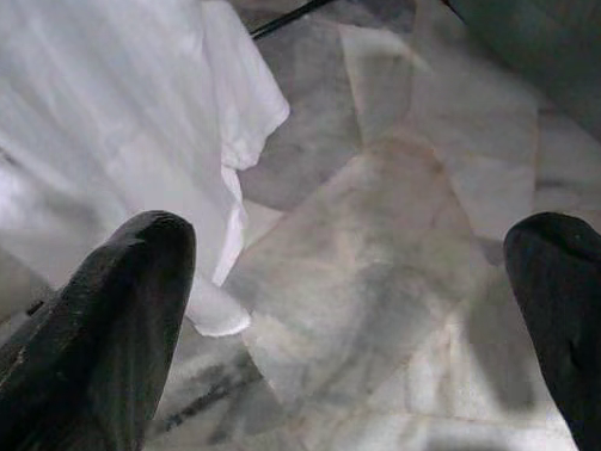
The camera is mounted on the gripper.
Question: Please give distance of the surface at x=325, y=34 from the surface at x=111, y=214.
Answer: Around 69.9 cm

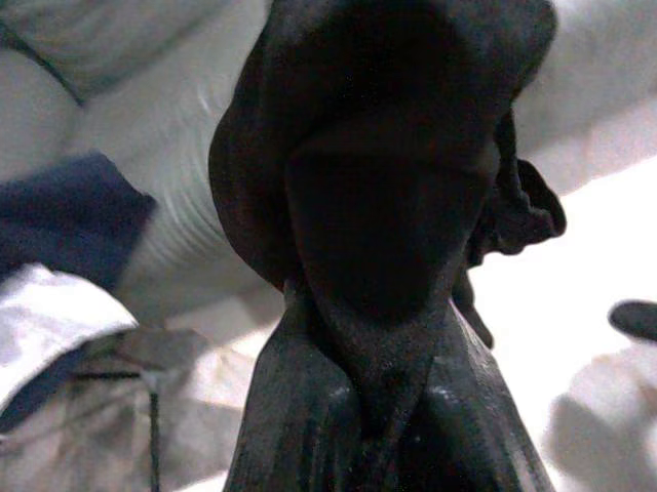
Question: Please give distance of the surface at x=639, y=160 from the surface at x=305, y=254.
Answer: Around 93.4 cm

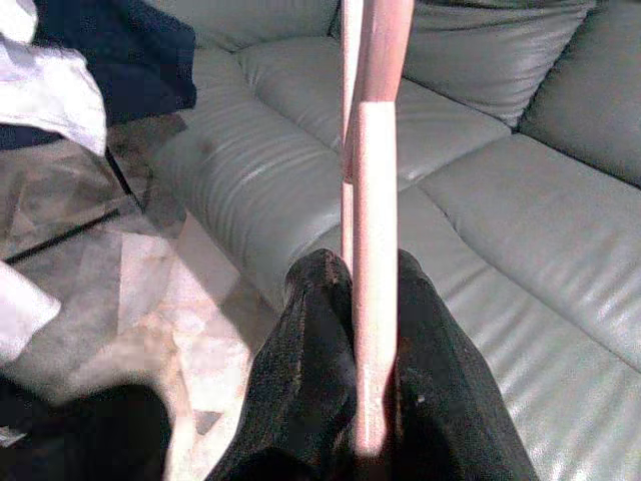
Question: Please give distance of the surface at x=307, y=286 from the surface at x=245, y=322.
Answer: Around 89.5 cm

